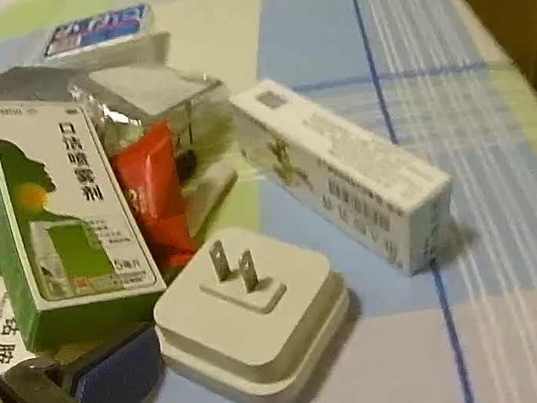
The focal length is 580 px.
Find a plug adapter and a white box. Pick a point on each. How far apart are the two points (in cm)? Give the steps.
Plug adapter: pixel (249, 330), depth ≈ 20.0 cm
White box: pixel (391, 201), depth ≈ 22.8 cm
Difference across the image ≈ 6.9 cm
Depth difference = 22.8 − 20.0 = 2.8 cm
Straight-line distance = √(difference across the image² + depth difference²) = √(6.9² + 2.8²) = 7.4 cm
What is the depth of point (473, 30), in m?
0.40
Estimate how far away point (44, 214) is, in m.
0.21
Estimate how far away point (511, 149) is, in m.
0.30
